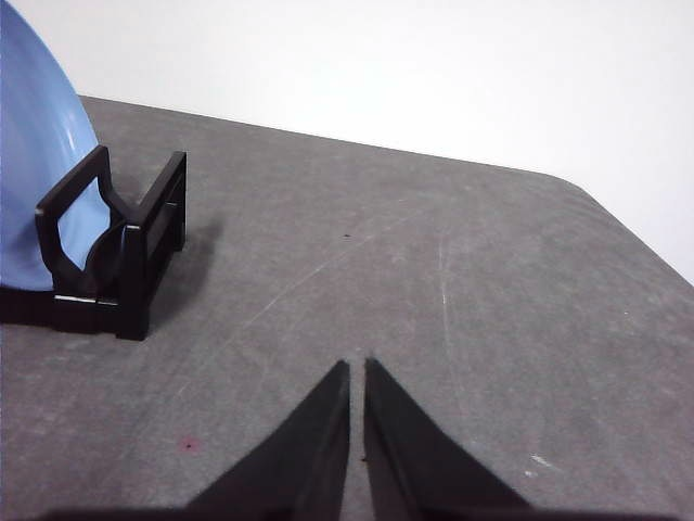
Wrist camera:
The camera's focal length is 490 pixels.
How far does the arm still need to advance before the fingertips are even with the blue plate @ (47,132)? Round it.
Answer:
Looks like 26cm.
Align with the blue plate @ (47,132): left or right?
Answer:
Left, as far as I can tell.
